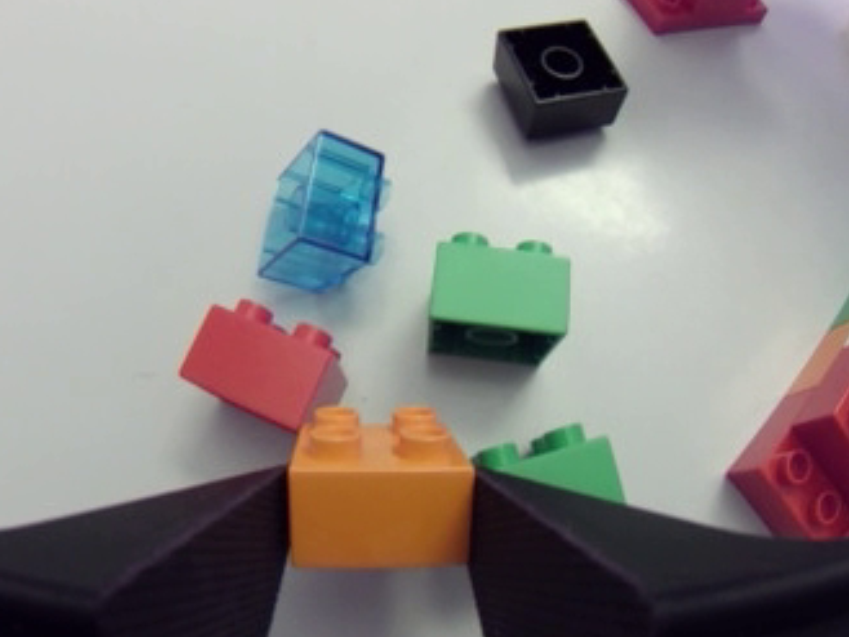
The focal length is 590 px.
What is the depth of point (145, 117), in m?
0.19
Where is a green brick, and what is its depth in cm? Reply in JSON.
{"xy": [499, 292], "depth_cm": 12.8}
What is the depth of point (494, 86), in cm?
18.1
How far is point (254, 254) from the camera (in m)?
0.17
